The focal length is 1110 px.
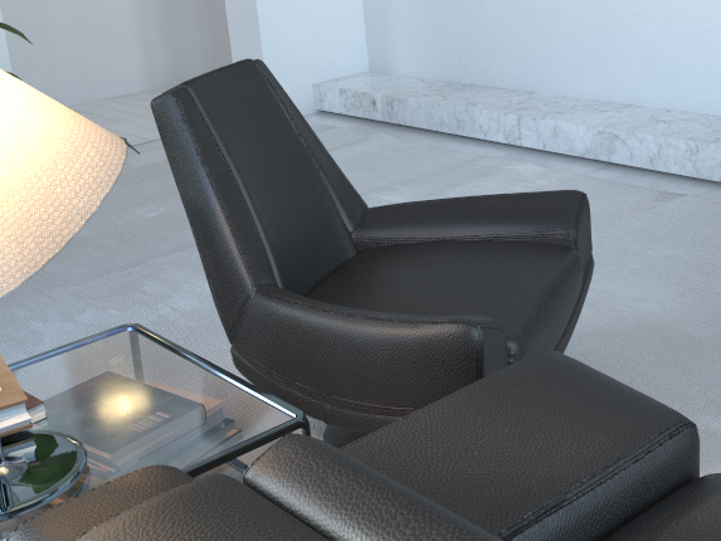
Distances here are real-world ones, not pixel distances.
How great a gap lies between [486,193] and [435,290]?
1.90m

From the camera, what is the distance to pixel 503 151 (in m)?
4.71

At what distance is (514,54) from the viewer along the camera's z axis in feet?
16.7

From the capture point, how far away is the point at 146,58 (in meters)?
6.94

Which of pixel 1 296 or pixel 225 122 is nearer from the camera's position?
pixel 1 296

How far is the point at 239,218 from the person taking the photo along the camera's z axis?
7.48 feet

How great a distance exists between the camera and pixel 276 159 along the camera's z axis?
246cm

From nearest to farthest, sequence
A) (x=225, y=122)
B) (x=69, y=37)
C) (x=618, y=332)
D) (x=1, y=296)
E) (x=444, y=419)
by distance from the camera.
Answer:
1. (x=1, y=296)
2. (x=444, y=419)
3. (x=225, y=122)
4. (x=618, y=332)
5. (x=69, y=37)

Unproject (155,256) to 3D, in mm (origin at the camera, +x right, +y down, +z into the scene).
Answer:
(-688, -52, 3815)

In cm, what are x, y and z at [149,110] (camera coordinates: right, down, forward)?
(-120, -91, 635)

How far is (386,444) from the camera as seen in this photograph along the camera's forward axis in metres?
1.59

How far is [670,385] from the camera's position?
101 inches

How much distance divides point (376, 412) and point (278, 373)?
0.24 m

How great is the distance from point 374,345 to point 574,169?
2.54 metres

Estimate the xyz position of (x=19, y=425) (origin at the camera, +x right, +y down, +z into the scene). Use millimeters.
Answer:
(-512, 230, 1752)

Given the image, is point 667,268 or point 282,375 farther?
point 667,268

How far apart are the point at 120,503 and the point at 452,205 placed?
1466 millimetres

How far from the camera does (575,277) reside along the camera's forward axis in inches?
95.0

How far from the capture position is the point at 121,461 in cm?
169

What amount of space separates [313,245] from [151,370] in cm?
63

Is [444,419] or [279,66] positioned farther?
[279,66]

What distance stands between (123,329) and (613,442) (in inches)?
39.4

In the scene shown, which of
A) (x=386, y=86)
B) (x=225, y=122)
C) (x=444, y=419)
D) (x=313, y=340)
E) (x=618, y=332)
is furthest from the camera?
(x=386, y=86)
